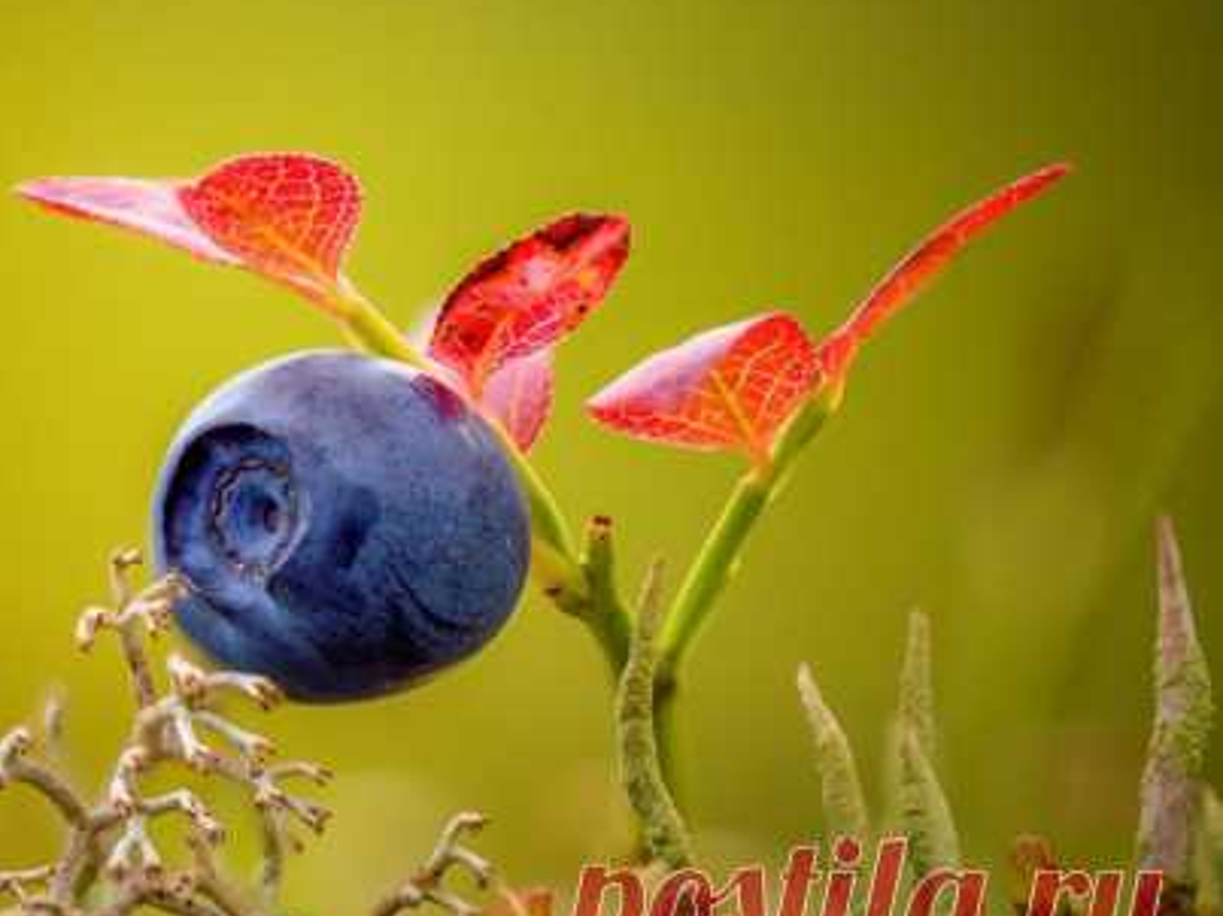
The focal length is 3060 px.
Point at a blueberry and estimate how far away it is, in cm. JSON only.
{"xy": [341, 526], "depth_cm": 6.5}
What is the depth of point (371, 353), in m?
0.069
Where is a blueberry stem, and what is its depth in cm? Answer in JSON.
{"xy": [541, 501], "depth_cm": 6.9}
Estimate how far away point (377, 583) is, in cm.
6.6
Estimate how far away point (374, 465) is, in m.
0.065
